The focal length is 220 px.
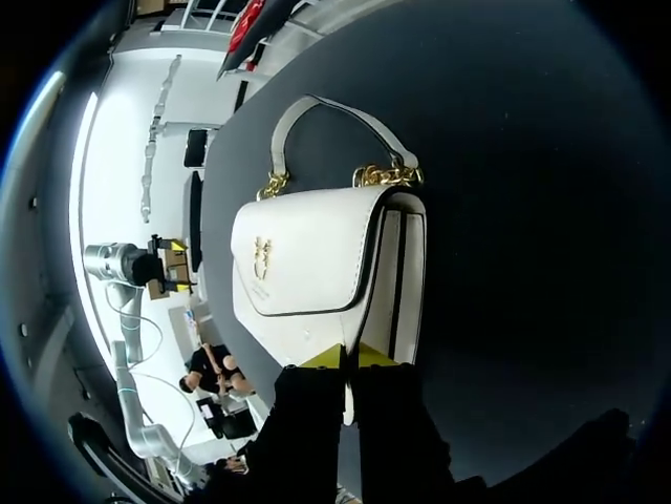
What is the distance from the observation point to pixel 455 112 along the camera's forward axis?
10.0 centimetres

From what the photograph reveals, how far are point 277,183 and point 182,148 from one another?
9.972 ft

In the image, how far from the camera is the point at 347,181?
0.552 feet

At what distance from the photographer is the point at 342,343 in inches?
4.20

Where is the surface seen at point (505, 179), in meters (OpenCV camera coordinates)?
(0.083, -0.042, 0.088)

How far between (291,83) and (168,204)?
2918mm

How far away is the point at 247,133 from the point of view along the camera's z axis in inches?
12.74

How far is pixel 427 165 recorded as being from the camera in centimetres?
12.0

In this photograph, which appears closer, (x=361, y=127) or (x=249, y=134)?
(x=361, y=127)

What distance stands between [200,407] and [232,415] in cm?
110.9

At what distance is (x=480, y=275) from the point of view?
0.105 meters

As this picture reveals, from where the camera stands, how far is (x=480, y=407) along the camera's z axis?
0.102m

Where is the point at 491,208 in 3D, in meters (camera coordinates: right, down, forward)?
(0.076, -0.027, 0.097)

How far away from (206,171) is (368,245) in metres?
0.846

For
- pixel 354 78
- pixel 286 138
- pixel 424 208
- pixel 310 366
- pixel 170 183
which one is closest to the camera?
pixel 310 366

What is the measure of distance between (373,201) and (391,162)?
0.055 meters

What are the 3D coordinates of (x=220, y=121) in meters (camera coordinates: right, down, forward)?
(-1.851, -2.025, 2.367)

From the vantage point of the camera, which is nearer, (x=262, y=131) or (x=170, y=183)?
(x=262, y=131)

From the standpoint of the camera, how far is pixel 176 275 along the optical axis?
2055 millimetres

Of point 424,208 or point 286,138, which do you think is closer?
point 424,208

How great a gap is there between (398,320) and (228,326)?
22.61 inches

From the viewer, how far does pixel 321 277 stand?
4.52 inches

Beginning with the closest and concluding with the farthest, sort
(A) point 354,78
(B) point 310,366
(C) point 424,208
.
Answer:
(B) point 310,366, (C) point 424,208, (A) point 354,78
